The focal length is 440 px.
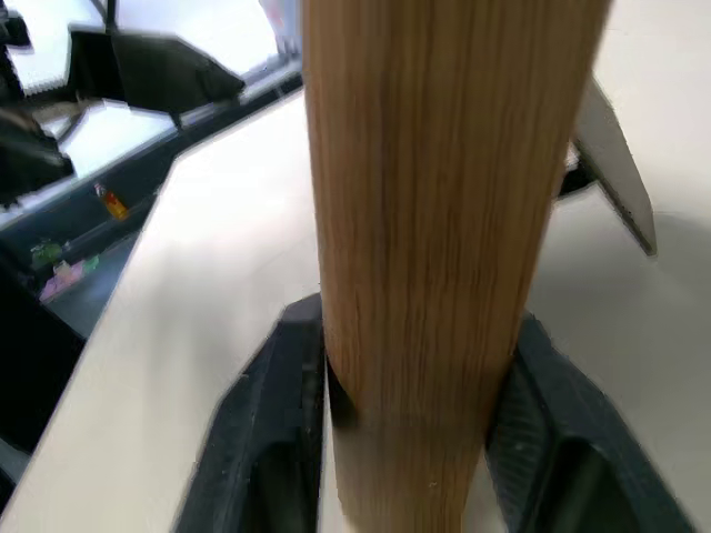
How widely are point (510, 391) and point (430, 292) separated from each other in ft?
0.077

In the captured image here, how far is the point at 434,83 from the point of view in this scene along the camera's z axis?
0.048 m

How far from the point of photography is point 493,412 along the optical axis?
0.238ft

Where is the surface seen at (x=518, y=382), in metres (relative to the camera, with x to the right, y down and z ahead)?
(0.025, 0.017, 0.066)

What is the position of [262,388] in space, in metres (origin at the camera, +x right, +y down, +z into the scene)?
(-0.012, 0.017, 0.062)

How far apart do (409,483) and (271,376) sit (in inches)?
1.50

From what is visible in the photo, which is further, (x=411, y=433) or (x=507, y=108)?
(x=411, y=433)

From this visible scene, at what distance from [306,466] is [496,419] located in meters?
0.034

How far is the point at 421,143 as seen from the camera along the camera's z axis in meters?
0.051

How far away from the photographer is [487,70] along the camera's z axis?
4.7 cm

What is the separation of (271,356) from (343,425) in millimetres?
22

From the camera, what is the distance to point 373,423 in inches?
2.86

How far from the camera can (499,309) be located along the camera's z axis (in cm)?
6.0

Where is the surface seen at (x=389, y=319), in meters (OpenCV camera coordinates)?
(0.006, 0.007, 0.061)

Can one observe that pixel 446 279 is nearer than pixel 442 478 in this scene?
Yes

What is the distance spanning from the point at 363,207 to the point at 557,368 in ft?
0.128

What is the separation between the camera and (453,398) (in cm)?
6.8

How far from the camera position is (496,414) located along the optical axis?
0.073m

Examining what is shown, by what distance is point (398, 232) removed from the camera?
5.5 cm

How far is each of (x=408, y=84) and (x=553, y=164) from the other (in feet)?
0.068

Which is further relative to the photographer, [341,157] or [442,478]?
[442,478]
